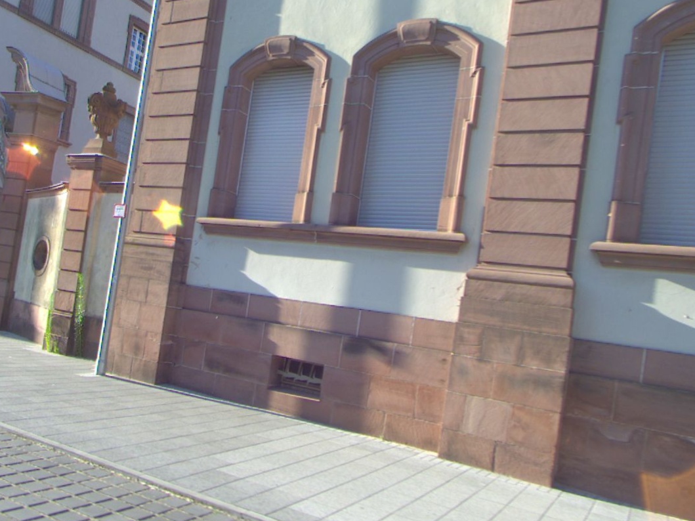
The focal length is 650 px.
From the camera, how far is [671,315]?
6797mm

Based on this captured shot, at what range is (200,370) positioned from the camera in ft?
29.8

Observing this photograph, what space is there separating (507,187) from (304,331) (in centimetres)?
299

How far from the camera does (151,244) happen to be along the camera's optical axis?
9.56m

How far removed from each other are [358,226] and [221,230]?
2.05 metres

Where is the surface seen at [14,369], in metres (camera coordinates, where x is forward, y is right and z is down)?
(8.68, -4.76, 1.49)

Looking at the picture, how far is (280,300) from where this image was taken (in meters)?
8.72

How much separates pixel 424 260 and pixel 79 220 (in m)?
6.54

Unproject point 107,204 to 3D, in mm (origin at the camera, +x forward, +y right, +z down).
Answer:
(11033, -4243, -961)

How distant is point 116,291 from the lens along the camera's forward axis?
9.39m

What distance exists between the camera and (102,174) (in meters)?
11.1

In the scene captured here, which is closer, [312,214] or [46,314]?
[312,214]

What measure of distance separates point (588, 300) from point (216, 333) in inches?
188

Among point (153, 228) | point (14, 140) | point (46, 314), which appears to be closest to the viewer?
point (153, 228)

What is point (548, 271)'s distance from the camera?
7.20 m

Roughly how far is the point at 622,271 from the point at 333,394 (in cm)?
349

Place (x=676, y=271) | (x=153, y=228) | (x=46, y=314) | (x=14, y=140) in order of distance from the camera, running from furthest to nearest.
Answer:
(x=14, y=140), (x=46, y=314), (x=153, y=228), (x=676, y=271)

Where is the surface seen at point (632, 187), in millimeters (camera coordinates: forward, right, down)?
(7101, 2865, -705)

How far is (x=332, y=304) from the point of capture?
842 cm

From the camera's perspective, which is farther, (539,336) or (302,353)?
(302,353)

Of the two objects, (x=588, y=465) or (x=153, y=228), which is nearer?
(x=588, y=465)

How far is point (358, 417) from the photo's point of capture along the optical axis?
795 centimetres

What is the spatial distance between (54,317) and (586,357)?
865cm
